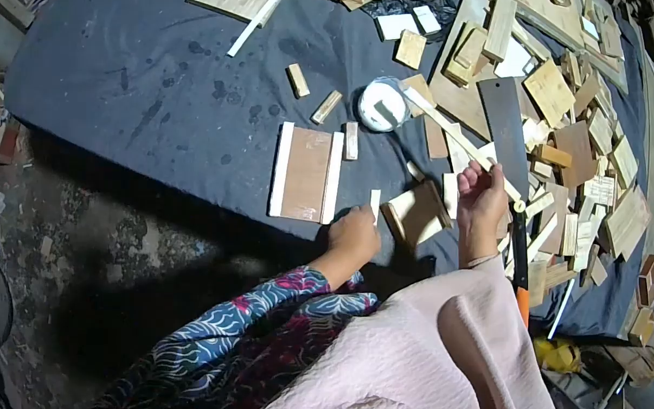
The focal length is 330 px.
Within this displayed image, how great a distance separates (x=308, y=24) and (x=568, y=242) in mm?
746

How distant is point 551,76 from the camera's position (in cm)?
58.6

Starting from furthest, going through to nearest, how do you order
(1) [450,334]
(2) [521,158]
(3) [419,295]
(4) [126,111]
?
(2) [521,158], (4) [126,111], (3) [419,295], (1) [450,334]

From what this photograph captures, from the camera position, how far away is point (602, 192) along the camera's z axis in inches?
24.58

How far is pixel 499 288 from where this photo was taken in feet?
1.24

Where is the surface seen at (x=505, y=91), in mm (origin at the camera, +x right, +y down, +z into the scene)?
(364, -231, 581)

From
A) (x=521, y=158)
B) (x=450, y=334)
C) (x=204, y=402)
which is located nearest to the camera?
(x=204, y=402)

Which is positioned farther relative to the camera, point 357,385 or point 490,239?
point 490,239

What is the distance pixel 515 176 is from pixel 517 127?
102 millimetres

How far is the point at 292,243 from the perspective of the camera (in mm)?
1277

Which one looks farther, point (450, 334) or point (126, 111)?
point (126, 111)

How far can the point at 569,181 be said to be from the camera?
2.084 ft

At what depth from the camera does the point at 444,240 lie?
59.7 cm

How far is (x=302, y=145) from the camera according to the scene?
1.800 ft

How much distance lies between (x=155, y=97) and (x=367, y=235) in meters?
0.42

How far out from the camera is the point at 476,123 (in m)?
0.61

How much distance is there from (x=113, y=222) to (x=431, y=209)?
4.039 ft

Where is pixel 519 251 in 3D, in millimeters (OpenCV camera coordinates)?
(404, 98, 611)

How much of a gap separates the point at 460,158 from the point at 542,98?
259mm

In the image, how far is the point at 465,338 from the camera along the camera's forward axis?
0.30 m

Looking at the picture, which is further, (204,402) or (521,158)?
(521,158)

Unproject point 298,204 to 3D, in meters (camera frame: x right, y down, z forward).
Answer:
(-0.047, 0.000, 0.547)

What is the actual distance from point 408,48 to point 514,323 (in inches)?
20.20
